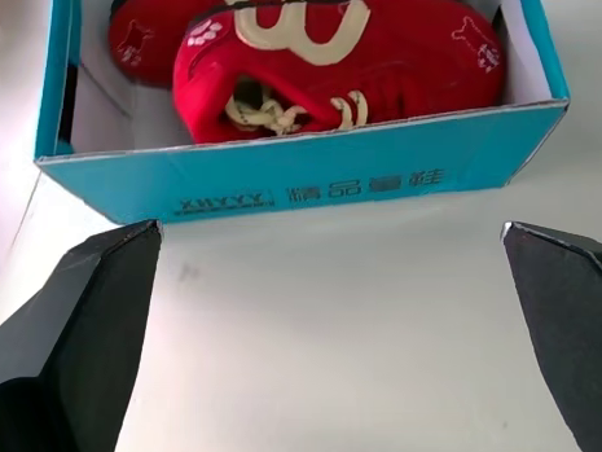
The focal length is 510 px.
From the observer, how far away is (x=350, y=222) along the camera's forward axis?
0.260 meters

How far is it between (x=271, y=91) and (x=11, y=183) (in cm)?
17.7

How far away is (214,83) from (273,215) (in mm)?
82

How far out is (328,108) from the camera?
20.9 cm

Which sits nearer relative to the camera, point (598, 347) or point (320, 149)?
point (598, 347)

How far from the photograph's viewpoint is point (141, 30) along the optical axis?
0.253m

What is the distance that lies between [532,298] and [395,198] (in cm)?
17.0

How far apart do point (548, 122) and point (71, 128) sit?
0.652 feet

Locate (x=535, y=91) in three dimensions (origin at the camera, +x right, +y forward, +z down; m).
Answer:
(0.096, 0.208, -0.055)

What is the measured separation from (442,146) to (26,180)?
0.757 ft

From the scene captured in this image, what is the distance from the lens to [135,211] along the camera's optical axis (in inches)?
9.97

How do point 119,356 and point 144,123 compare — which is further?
point 144,123

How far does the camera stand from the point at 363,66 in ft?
0.707

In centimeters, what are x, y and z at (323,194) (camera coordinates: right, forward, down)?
(1.1, 25.1, -1.5)

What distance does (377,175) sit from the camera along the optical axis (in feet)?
0.774

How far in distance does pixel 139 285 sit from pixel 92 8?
21.1cm

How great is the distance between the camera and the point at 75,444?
6.5cm

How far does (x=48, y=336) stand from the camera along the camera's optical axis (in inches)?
2.48

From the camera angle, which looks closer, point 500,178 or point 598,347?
point 598,347

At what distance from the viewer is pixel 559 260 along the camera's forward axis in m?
0.084

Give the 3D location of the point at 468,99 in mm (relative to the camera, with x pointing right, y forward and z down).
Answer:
(74, 227, -57)
